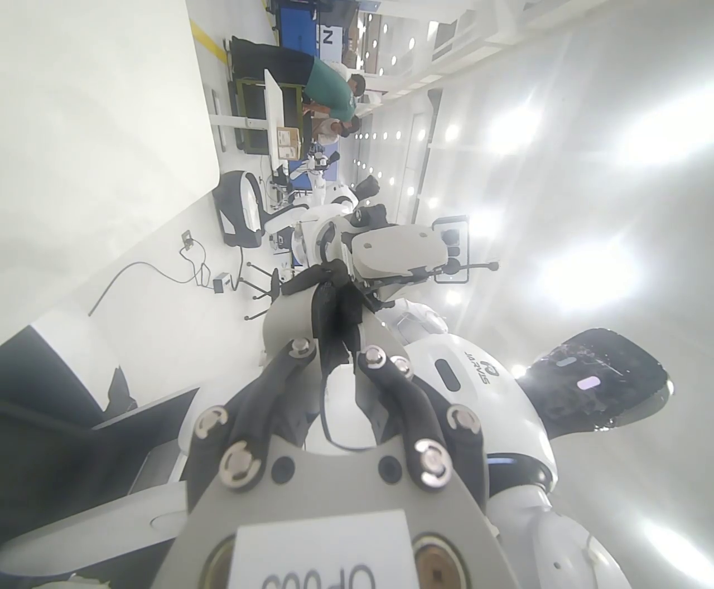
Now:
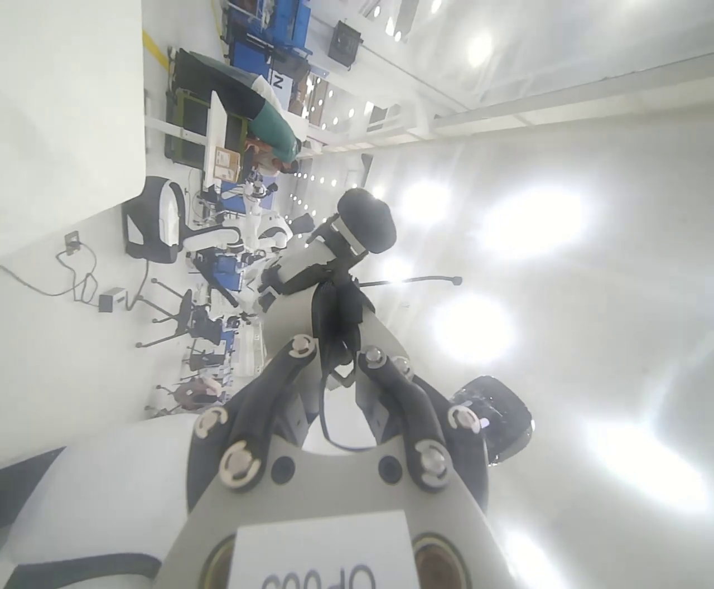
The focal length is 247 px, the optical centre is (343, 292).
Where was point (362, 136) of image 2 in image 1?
[428, 68]
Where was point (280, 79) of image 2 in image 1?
[329, 33]
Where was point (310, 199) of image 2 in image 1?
[374, 161]
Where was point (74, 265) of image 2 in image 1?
[192, 257]
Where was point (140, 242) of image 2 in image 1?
[233, 232]
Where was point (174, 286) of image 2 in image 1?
[264, 267]
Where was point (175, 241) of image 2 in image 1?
[258, 226]
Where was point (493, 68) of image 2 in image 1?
out of view
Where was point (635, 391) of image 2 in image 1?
out of view
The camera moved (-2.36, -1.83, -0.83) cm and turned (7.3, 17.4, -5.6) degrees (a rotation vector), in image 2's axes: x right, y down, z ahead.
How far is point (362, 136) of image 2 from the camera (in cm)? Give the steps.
Same point in image 1: (428, 68)
Lens distortion: small
Without the rotation = (428, 68) rotated by (-7.3, -17.4, 5.6) degrees = (362, 135)
Disparity in y = 135 - 136 = -1 px, too small to triangulate
Depth ≈ 485.5 cm
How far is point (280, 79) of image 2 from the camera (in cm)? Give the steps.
Same point in image 1: (329, 33)
Lens distortion: small
Without the rotation = (329, 33) rotated by (-7.3, -17.4, 5.6) degrees = (279, 78)
Disparity in x = 279 - 280 = -1 px, too small to triangulate
Depth ≈ 384.7 cm
